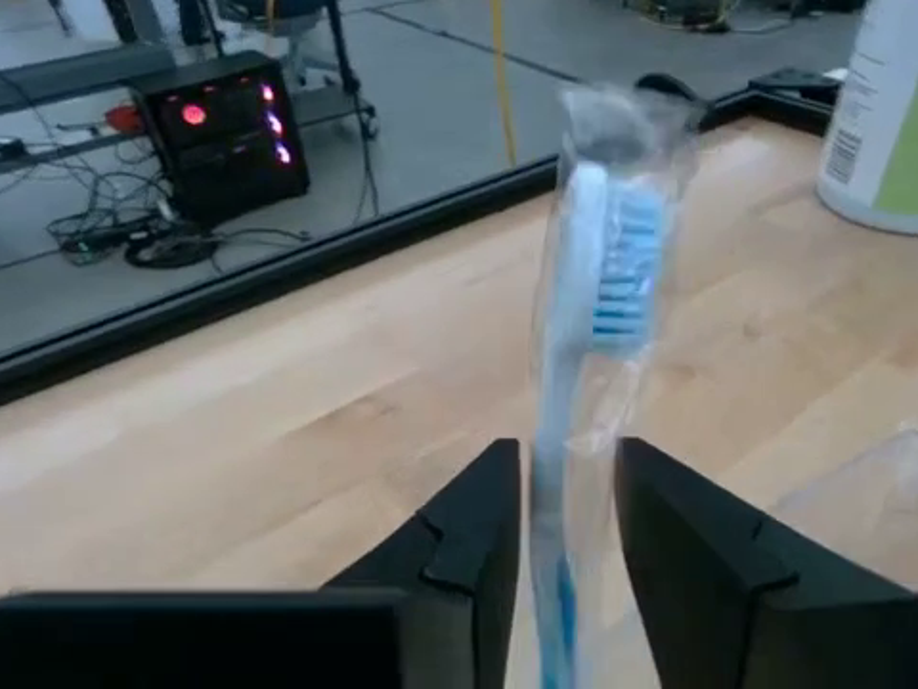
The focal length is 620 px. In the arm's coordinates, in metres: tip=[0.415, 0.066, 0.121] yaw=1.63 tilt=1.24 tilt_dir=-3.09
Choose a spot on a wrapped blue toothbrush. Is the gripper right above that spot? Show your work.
Wrapped blue toothbrush: pixel (582, 345)
Where the gripper would land: (561, 481)
Gap right in the image ~ 0.003 m
Gap up in the image ~ 0.010 m
Image right, in the arm's axes = (cos(yaw), sin(yaw)) = (cos(1.63), sin(1.63)) = (-0.059, 0.998)
Image up, in the arm's axes = (-sin(yaw), cos(yaw)) = (-0.998, -0.059)
Move = gap right * image right + gap up * image up = 0.003 * (-0.059, 0.998) + 0.010 * (-0.998, -0.059) = (-0.010, 0.002) m
Target = tip + move = (0.415, 0.066) + (-0.010, 0.002) = (0.405, 0.068) m
Distance to move = sqrt((-0.010)**2 + 0.002**2) = 0.010 m
Lined up (within 0.02 m)? 0.010 < 0.02, so yes
